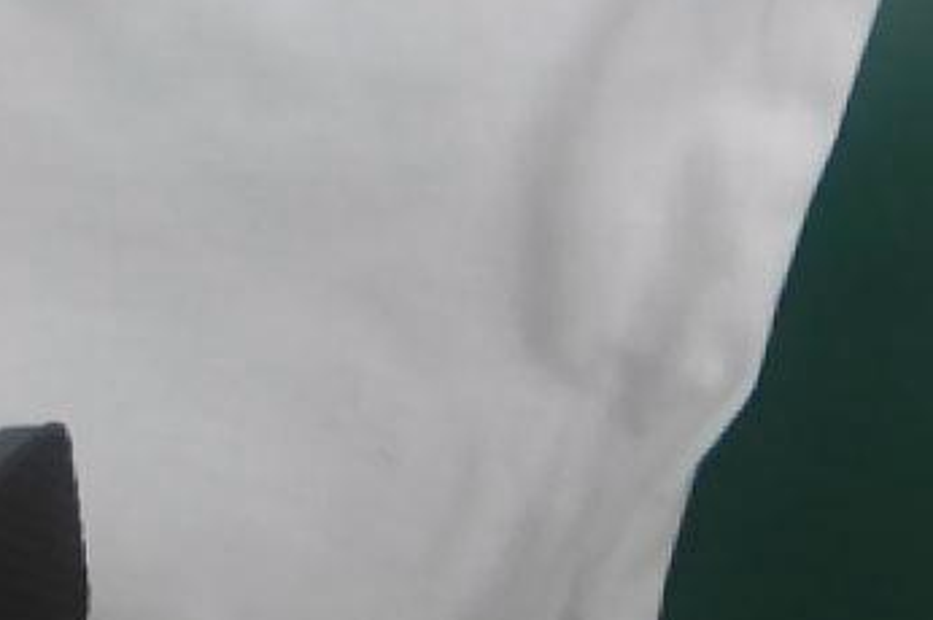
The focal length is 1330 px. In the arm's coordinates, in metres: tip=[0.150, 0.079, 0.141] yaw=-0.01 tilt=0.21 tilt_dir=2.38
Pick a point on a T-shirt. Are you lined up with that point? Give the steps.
T-shirt: at (254, 33)
Going straight down, the gripper lands at: (582, 295)
Offset right in the picture: about -0.046 m
Offset up in the picture: about 0.035 m
Picture right, in the arm's axes = (cos(yaw), sin(yaw)) = (cos(-0.01), sin(-0.01)) = (1.000, -0.010)
Picture up, in the arm's axes = (-sin(yaw), cos(yaw)) = (0.010, 1.000)
Move = offset right * picture right + offset up * picture up = -0.046 * (1.000, -0.010) + 0.035 * (0.010, 1.000) = (-0.046, 0.035) m
Target = tip + move = (0.150, 0.079) + (-0.046, 0.035) = (0.104, 0.114) m
Distance to move = sqrt((-0.046)^2 + 0.035^2) = 0.058 m
Lined up (within 0.02 m)? 0.058 >= 0.02, so no
